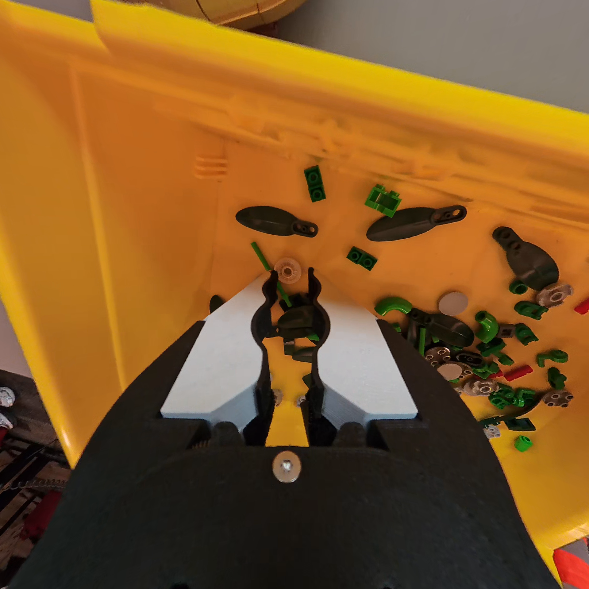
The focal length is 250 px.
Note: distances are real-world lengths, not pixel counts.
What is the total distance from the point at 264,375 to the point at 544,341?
0.588 ft

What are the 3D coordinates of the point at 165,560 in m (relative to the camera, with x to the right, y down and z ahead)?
(-0.020, 0.042, 0.039)

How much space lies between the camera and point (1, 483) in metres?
1.736

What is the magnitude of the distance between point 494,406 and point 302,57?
23.6 cm

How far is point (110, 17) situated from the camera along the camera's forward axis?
0.116 feet

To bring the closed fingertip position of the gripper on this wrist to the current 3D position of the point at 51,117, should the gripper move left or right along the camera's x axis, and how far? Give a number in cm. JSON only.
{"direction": "left", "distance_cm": 5.8}

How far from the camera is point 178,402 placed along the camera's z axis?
0.067 meters

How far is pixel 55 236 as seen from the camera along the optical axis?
0.069 meters

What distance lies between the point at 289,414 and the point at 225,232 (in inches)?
6.21

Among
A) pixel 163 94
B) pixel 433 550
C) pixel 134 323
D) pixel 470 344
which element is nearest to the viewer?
pixel 433 550

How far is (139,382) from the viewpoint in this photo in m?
0.072

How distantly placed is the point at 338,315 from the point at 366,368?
1.05 inches

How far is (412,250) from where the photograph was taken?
0.140 m

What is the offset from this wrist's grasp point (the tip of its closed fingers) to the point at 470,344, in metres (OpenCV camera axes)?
(0.111, 0.046, 0.003)

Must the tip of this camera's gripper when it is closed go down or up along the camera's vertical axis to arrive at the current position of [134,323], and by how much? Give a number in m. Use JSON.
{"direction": "down", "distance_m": 0.028}

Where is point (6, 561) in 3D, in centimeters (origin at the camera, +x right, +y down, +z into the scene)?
(-265.7, 246.1, 228.0)

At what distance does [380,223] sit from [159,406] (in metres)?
0.126

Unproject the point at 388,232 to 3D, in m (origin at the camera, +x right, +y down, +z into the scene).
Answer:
(0.051, -0.033, 0.133)

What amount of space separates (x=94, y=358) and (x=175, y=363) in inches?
1.77

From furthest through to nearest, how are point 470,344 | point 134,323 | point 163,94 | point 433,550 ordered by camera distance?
point 470,344, point 134,323, point 163,94, point 433,550

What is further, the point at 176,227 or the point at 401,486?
the point at 176,227

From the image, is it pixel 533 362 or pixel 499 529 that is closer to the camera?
pixel 499 529

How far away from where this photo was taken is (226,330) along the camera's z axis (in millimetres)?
90

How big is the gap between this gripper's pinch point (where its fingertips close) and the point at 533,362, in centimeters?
16.5

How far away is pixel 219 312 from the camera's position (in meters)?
0.099

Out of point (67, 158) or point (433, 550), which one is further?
point (67, 158)

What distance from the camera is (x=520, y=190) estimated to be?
0.195 feet
